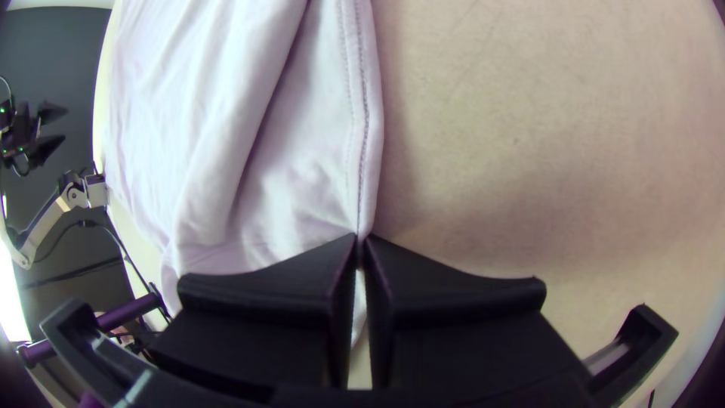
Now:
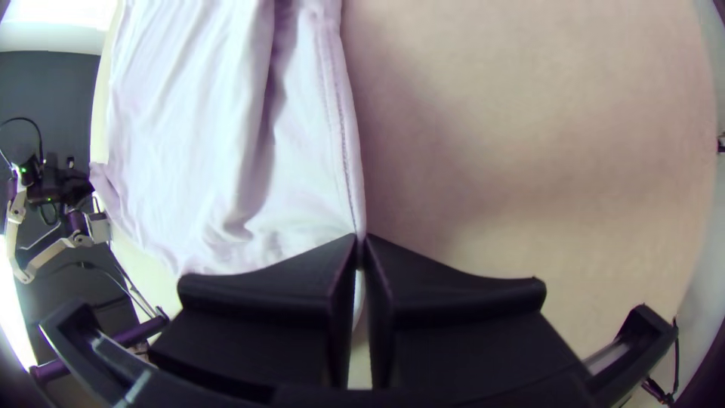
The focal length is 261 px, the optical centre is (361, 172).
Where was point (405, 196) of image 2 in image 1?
[481, 232]
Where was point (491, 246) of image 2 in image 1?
[557, 297]
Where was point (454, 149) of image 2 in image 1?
[550, 185]
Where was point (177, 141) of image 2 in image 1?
[179, 112]
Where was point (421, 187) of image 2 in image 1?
[502, 224]
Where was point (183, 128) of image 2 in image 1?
[186, 96]
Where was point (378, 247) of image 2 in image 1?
on the gripper
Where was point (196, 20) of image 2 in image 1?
out of view
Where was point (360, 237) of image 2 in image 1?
on the gripper
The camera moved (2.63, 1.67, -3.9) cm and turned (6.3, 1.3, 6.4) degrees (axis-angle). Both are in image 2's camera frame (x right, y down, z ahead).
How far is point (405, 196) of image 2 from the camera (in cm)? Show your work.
In image 1: (481, 232)
Lens distortion: too large to triangulate
Estimated depth ≈ 13.1 cm
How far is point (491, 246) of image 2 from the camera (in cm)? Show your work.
In image 1: (557, 297)
Lens distortion: too large to triangulate
Estimated depth ≈ 11.6 cm
